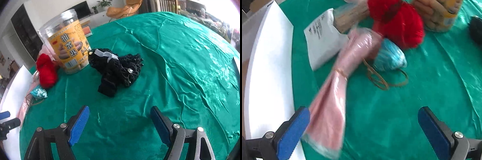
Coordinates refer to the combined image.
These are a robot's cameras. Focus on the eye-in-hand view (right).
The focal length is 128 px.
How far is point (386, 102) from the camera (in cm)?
16.1
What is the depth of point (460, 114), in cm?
13.3
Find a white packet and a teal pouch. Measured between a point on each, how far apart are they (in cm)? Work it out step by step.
White packet: pixel (322, 36), depth ≈ 18.5 cm
Teal pouch: pixel (390, 57), depth ≈ 15.6 cm
Gap across the image ≈ 10.4 cm
Depth gap = 18.5 - 15.6 = 2.9 cm
Straight-line distance = √(gap across the image² + depth gap²) = √(10.4² + 2.9²) = 10.8 cm
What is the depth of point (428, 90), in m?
0.157
